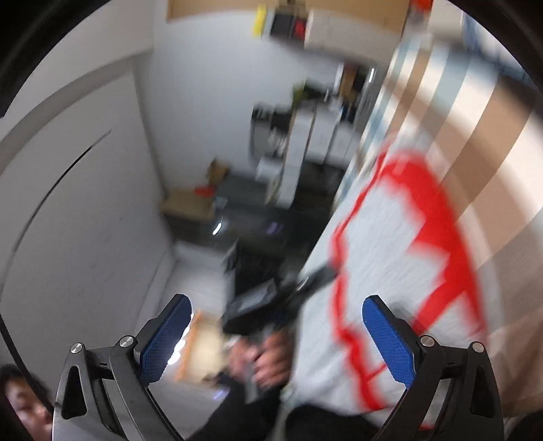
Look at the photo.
Operator: From the camera, how far is the spot at pixel column 317, row 109? Measure in cm.
Robot: 139 centimeters.
Operator: I want to know how far the spot at pixel column 302, row 191 is from the camera. Measure in cm.
Robot: 223 centimeters.
Operator: Camera distance of the spot at pixel column 175, row 149? Measure in cm.
Robot: 228 centimeters.
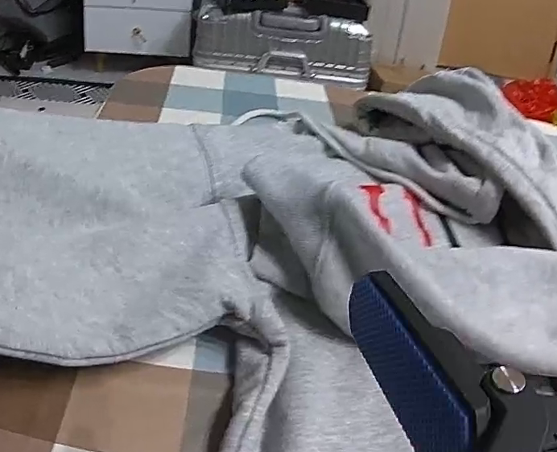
Operator: From the camera, how far is the spot at pixel column 82, row 14? Measure in cm.
Robot: 141 centimeters.
Operator: I want to know how far the spot at pixel column 492, row 445 is from the camera. Measure in cm.
Robot: 7 centimeters.
Operator: Camera distance of the spot at pixel column 465, row 151? Measure in cm.
Robot: 40 centimeters.
